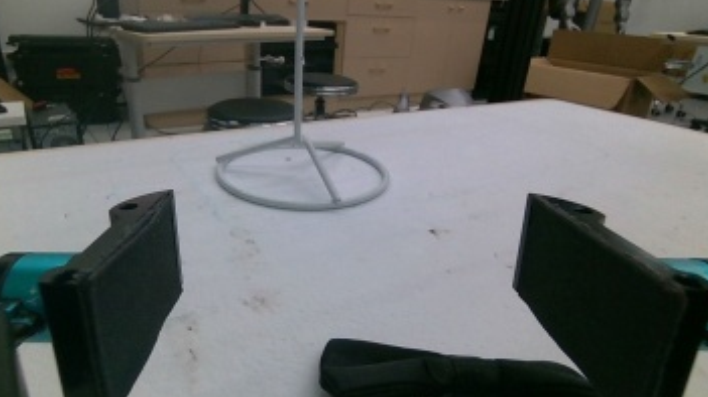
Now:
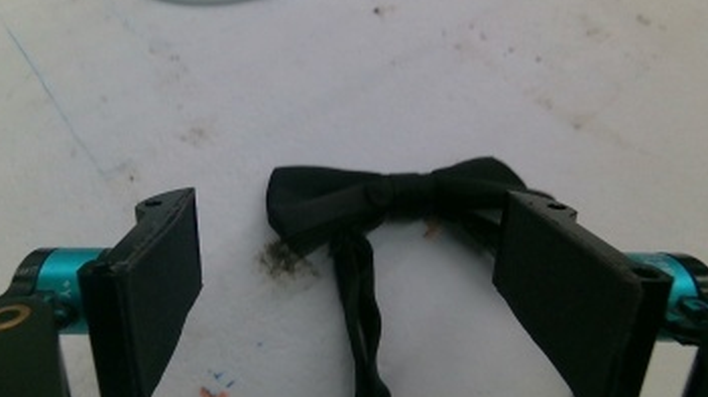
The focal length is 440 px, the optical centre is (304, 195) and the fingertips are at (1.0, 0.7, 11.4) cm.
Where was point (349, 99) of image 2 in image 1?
[407, 294]
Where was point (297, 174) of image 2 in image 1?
[353, 345]
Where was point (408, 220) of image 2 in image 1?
out of view
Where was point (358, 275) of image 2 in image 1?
out of view
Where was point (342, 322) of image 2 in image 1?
out of view
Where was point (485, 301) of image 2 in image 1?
out of view
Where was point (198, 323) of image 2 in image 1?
out of view
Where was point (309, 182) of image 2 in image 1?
[365, 351]
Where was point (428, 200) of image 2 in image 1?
[492, 388]
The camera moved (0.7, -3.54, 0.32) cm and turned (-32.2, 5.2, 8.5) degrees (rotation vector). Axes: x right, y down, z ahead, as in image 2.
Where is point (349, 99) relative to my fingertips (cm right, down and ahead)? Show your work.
Match in image 1: (407, 294)
Lens distortion: small
Corrected for the turn = (407, 294) rotated by (32.2, -5.2, -8.5) degrees = (363, 26)
Disparity in y = 26 − 99 = -73 px
Pixels from centre = 26 − 195 = -169 px
Depth = (focal length × move down − pixels from centre × move ahead) ÷ disparity = (440 × (-3.54) − (-169) × 0.32) ÷ (-73) = (-1557.6 − (-54.08)) ÷ (-73) = -1503.52 ÷ (-73) = 20.6 cm
Right of the camera = (x − centre x) × depth ÷ focal length = (349 − 304) × 20.6 ÷ 440 = 2.1 cm
Down from the camera = (y − centre y) × depth ÷ focal length = (99 − 195) × 20.6 ÷ 440 = -4.5 cm
Offset = (right, down, depth) − fingertips = (2.1, -4.5, 20.6) − (1.0, 0.7, 11.4) = (1.1, -5.2, 9.2) cm
Would closing now pinch that exact spot? no
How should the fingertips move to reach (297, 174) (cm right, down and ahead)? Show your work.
Match in image 1: (353, 345)
Lens distortion: small
Corrected for the turn = (353, 345) rotated by (32.2, -5.2, -8.5) degrees = (314, 85)
Disparity in y = 85 − 174 = -89 px
Pixels from centre = 85 − 195 = -110 px
Depth = (focal length × move down − pixels from centre × move ahead) ÷ disparity = (440 × (-3.54) − (-110) × 0.32) ÷ (-89) = (-1557.6 − (-35.2)) ÷ (-89) = -1522.4 ÷ (-89) = 17.1 cm
Right of the camera = (x − centre x) × depth ÷ focal length = (297 − 304) × 17.1 ÷ 440 = -0.3 cm
Down from the camera = (y − centre y) × depth ÷ focal length = (174 − 195) × 17.1 ÷ 440 = -0.8 cm
Offset = (right, down, depth) − fingertips = (-0.3, -0.8, 17.1) − (1.0, 0.7, 11.4) = (-1.3, -1.5, 5.7) cm
Would closing now pinch that exact spot? no
